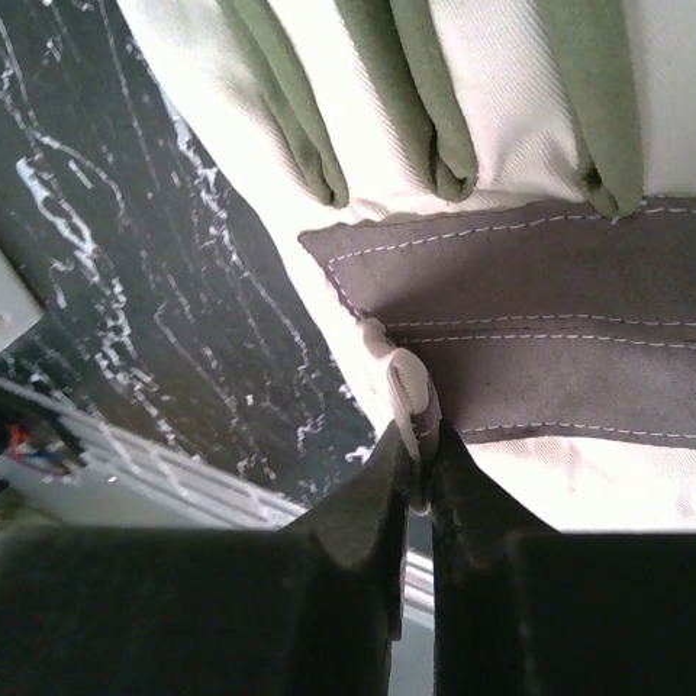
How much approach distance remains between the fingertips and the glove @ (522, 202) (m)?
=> About 0.022 meters.
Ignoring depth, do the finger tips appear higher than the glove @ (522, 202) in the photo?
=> No.
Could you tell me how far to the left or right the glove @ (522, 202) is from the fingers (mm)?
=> 21 millimeters to the right.
